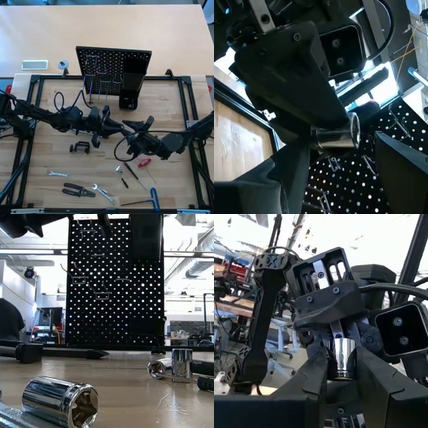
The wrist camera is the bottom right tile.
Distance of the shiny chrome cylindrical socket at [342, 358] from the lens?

Looks like 3.9 inches.

